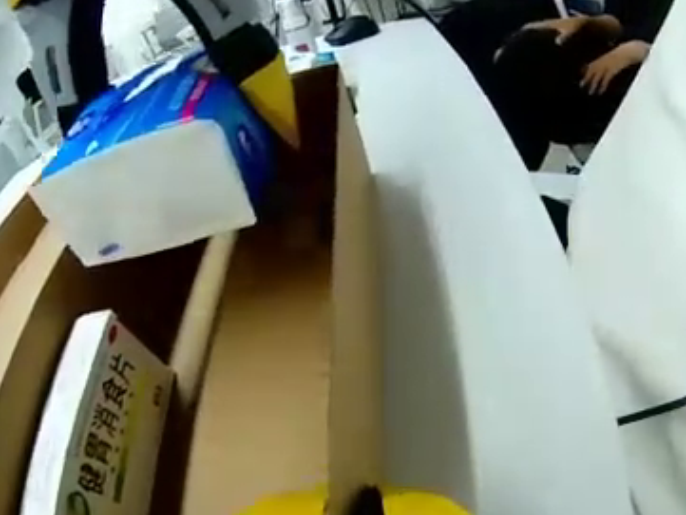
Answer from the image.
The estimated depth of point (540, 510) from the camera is 128mm.
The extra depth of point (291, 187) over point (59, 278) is 130mm.
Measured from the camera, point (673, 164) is 172mm away.
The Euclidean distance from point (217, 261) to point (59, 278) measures 122mm.
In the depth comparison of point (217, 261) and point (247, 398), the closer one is point (247, 398).
